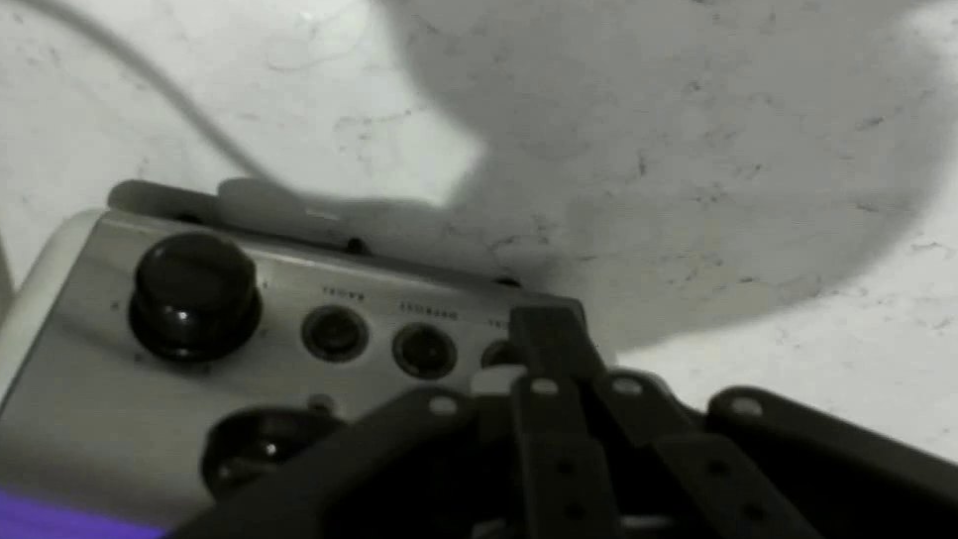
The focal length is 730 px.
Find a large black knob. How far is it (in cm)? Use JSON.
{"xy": [196, 295], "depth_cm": 16.4}
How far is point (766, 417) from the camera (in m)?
0.116
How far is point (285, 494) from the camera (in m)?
0.098
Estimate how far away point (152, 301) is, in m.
0.163
